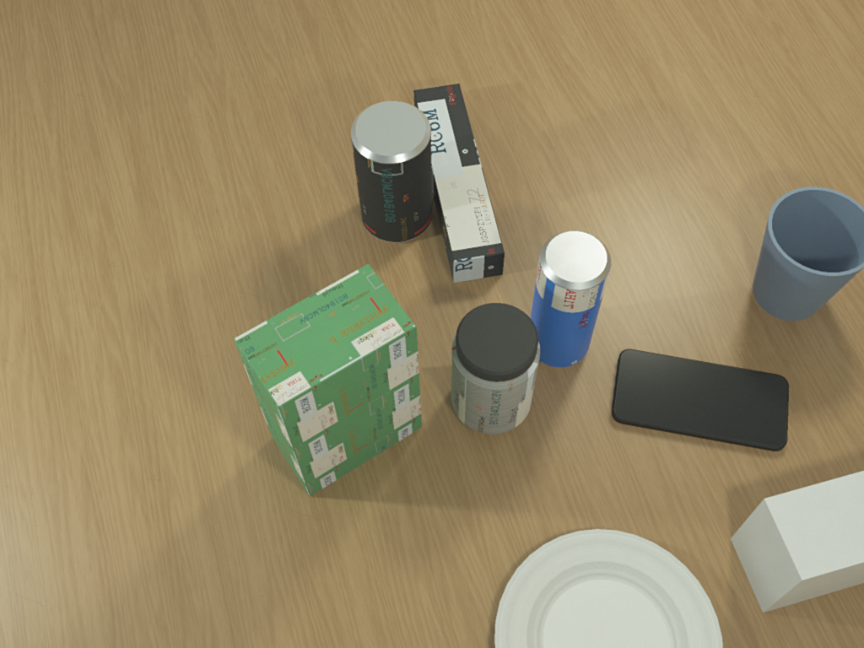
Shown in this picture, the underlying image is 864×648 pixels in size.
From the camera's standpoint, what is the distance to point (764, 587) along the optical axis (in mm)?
713

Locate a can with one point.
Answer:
[569,295]

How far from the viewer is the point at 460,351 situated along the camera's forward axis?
2.345ft

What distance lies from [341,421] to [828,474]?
39.2cm

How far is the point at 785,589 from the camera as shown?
67.7 cm

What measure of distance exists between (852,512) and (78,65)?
0.833 m

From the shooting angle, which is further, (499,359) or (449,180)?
(449,180)

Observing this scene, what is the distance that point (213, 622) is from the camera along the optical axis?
0.728m

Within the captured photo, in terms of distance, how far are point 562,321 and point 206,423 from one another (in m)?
0.303

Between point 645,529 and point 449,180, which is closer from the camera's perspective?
point 645,529

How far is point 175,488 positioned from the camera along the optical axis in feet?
2.558

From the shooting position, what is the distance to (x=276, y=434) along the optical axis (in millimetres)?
751

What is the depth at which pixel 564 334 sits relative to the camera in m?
0.773

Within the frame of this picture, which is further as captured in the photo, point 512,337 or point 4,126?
point 4,126

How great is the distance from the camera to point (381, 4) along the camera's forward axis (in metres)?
1.044

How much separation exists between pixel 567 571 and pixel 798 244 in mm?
356

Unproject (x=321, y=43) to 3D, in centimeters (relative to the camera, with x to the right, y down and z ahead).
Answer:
(-11.5, -29.2, 101.7)

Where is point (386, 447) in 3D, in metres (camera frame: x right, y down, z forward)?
(-0.036, 0.100, 0.791)
